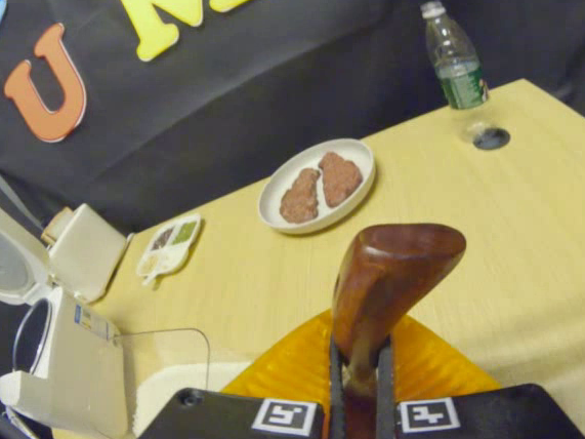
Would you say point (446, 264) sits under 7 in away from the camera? yes
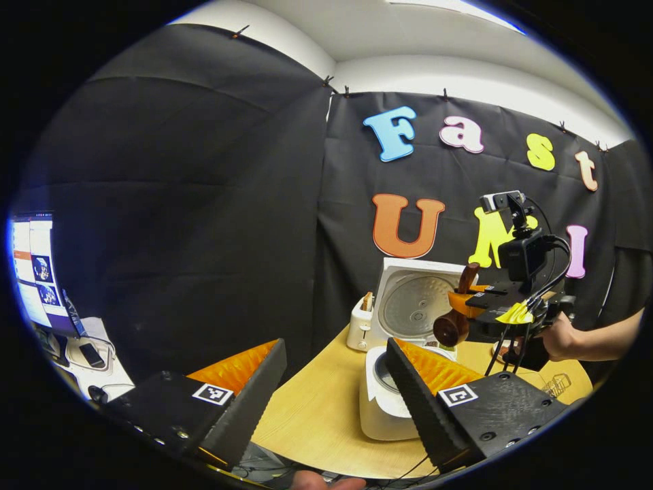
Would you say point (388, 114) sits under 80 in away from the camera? yes
